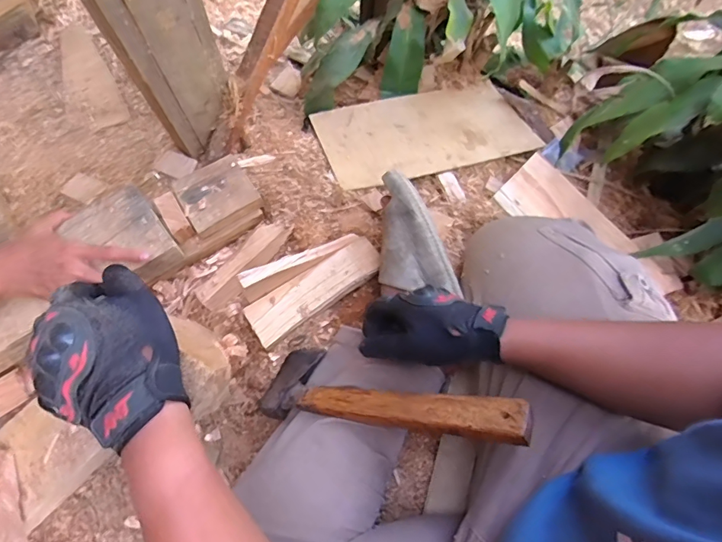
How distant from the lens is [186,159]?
2.215 ft

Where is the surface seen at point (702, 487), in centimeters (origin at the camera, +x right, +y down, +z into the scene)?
(20.6, 13.2, 28.4)

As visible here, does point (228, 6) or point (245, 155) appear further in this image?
point (228, 6)

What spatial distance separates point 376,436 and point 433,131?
573mm

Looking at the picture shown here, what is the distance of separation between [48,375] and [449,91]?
87.9 cm

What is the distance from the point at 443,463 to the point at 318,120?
0.641 meters

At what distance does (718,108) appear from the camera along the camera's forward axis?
1.827 feet

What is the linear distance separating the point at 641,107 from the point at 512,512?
599 mm

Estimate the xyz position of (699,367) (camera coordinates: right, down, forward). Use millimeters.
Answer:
(296, 85, 410)

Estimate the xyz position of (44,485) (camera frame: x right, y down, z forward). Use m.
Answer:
(-0.401, 0.271, 0.526)

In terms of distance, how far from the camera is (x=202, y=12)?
0.506 meters

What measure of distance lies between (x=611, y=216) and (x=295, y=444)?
737mm

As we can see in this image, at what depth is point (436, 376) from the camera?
0.605 metres

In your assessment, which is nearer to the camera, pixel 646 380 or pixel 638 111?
pixel 646 380

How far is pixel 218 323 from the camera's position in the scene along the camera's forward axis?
0.625m

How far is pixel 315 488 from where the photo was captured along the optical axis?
473mm

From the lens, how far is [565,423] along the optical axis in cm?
47.7

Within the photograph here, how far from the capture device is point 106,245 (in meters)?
0.553

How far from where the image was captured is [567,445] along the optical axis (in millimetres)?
468

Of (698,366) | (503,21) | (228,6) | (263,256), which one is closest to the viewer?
(698,366)

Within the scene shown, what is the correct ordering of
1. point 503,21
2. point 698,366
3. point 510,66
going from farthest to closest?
point 510,66 > point 503,21 > point 698,366

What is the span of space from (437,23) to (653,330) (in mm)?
756
